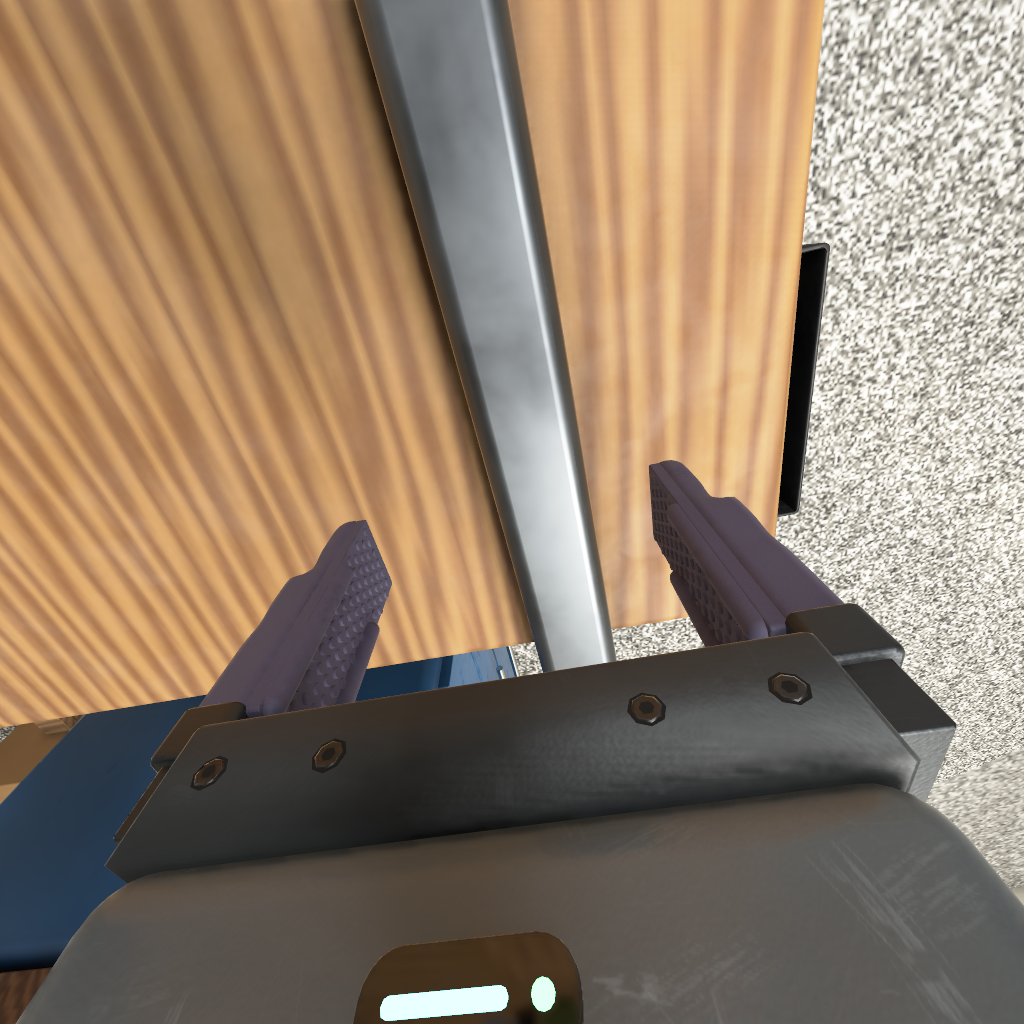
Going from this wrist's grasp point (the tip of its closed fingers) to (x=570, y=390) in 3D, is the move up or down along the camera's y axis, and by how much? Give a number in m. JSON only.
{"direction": "up", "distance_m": 0.061}

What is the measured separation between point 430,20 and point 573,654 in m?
0.29

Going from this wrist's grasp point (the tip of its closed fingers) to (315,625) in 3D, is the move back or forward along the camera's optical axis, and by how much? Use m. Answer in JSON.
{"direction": "back", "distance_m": 0.048}

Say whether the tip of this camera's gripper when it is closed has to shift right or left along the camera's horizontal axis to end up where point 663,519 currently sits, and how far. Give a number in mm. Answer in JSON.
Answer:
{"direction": "right", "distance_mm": 46}

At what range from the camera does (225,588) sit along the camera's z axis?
313mm

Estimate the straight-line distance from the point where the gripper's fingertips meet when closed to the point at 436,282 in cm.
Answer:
10.8

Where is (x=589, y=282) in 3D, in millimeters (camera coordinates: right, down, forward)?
(39, -116, 224)

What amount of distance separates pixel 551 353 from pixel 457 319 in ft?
0.14

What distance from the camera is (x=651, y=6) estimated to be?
6.98 inches

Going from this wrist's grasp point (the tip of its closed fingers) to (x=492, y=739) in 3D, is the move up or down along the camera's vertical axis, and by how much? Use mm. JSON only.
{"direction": "down", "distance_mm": 24}

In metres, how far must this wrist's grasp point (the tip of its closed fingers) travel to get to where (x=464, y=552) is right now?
0.15

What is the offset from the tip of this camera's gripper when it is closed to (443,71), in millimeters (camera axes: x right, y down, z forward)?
(-23, -153, -5)

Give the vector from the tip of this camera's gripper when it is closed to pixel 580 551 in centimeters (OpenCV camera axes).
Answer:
(3.7, 1.6, 8.8)

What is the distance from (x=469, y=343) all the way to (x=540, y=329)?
31 millimetres

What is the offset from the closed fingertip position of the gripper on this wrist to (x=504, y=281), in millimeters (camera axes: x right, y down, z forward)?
(-3, -98, 25)

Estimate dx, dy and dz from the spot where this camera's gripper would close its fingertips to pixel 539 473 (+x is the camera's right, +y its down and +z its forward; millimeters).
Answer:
(14, -24, 66)

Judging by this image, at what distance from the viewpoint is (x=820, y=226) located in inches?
36.83

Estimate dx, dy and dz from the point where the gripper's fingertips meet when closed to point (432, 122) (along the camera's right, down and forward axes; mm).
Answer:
(-28, -141, 1)

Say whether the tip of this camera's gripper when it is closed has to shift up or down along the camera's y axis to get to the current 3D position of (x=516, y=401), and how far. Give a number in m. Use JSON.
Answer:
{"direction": "up", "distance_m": 0.056}

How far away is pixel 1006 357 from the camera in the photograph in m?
1.07
